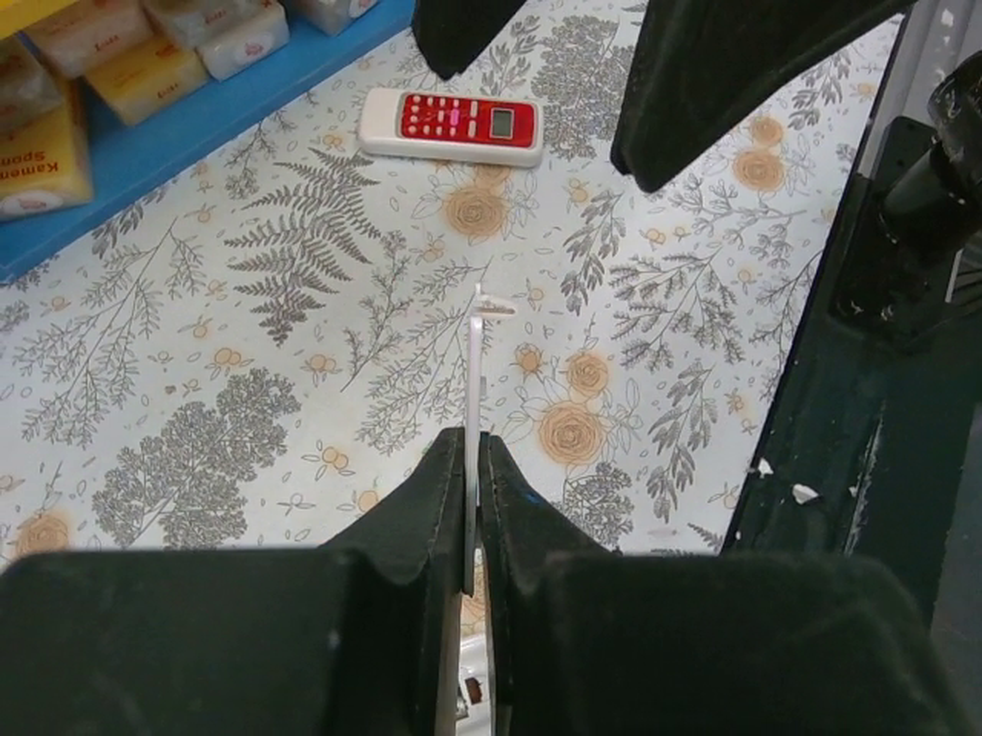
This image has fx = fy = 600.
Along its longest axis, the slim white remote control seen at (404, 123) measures 13.1 centimeters.
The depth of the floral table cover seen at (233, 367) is 37.6 centimeters.
